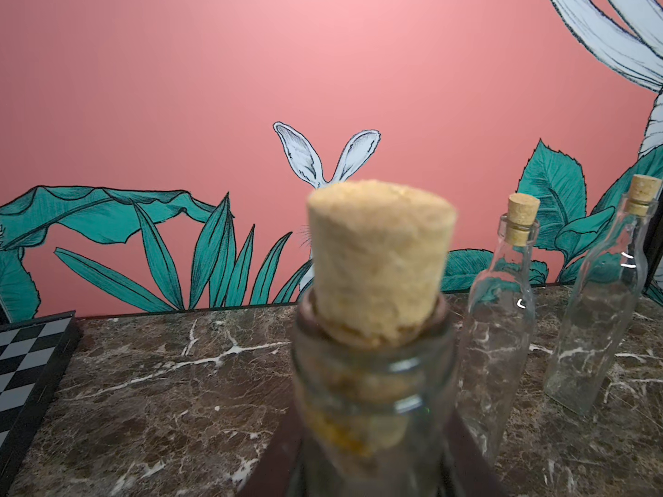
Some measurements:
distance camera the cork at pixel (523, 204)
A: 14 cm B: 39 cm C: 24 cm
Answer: C
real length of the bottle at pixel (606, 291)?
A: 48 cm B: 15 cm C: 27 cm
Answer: C
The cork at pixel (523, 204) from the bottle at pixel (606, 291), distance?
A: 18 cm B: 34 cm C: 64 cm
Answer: A
